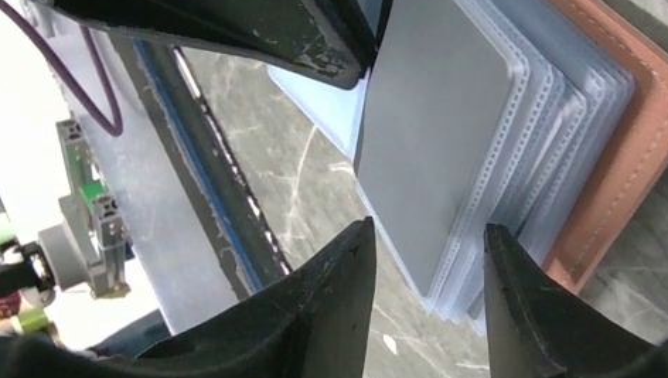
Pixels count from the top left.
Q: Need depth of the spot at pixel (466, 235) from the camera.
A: Looks like 149 millimeters.
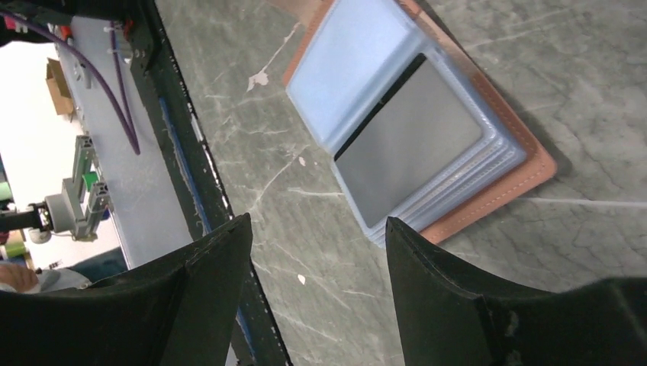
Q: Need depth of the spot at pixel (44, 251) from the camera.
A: Looks like 1858 millimeters.
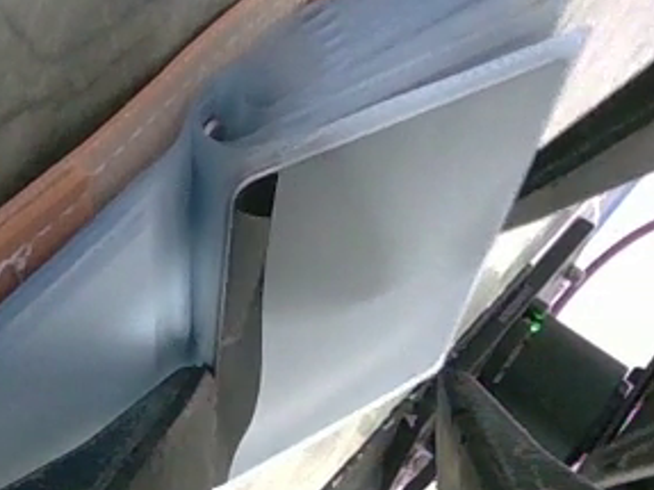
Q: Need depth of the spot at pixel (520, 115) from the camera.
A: Looks like 140 millimeters.
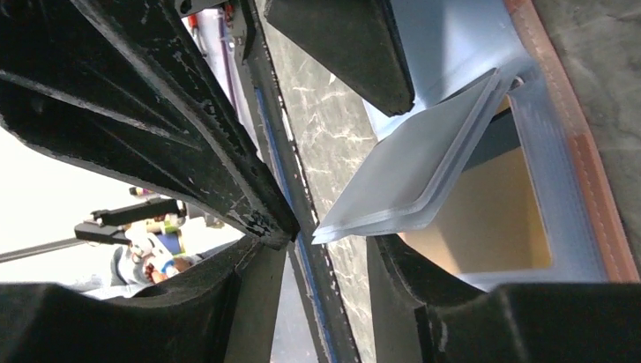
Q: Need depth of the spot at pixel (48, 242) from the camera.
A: Looks like 2453 millimeters.
